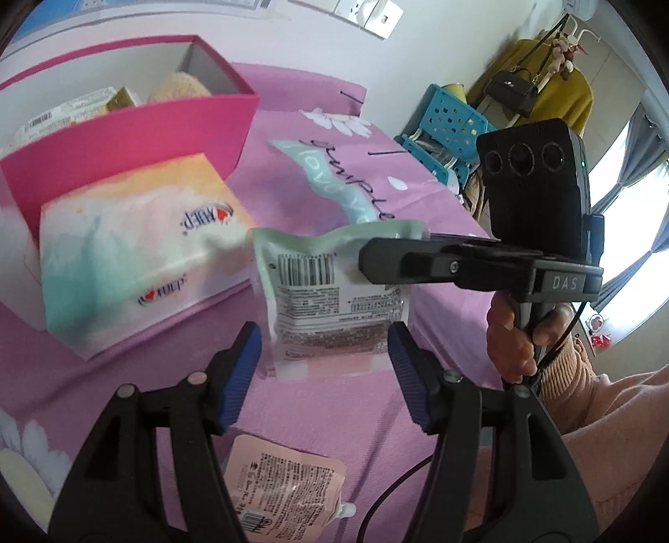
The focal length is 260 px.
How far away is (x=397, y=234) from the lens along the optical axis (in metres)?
0.112

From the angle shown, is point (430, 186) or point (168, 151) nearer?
point (168, 151)

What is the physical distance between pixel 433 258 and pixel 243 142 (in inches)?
6.45

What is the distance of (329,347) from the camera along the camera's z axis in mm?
122

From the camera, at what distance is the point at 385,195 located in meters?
0.311

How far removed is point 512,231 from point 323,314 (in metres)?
0.141

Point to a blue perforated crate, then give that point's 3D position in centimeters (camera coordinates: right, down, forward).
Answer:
(443, 129), at (37.6, -41.8, 66.8)

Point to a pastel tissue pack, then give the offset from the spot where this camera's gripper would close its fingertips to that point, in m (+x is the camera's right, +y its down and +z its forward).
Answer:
[134,255], offset (-0.085, -0.038, -0.038)

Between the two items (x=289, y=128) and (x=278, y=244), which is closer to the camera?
(x=278, y=244)

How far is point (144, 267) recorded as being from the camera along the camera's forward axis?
9.4cm

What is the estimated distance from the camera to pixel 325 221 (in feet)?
0.768

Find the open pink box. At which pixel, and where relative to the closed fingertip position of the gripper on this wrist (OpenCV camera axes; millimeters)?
[138, 129], offset (-105, -110, -28)

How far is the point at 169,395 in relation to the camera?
0.065m

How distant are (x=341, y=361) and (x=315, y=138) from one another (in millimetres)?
306

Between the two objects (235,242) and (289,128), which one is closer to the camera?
(235,242)

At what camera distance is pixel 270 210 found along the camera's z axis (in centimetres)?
21.8

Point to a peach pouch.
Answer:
[284, 485]

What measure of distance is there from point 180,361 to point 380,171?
12.90 inches

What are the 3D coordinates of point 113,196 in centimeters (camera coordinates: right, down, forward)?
(-11.3, -3.5, 10.0)

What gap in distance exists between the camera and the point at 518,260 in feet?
0.263

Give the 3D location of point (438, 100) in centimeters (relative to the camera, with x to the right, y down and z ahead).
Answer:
(35.7, -50.4, 62.7)
